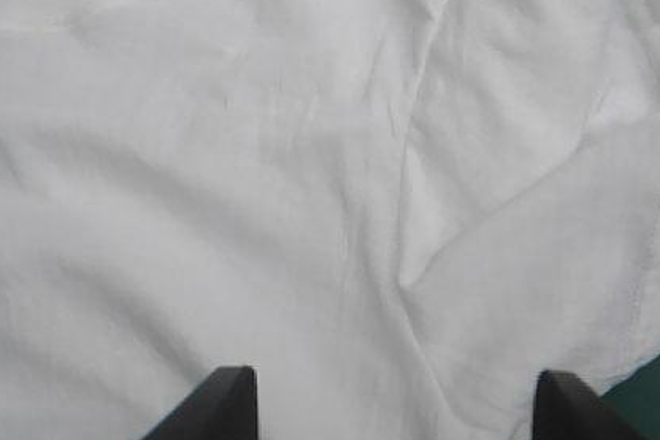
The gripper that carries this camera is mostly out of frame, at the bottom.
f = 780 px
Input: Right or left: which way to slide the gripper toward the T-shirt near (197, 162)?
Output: left
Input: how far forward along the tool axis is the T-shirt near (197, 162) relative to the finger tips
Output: 175 millimeters
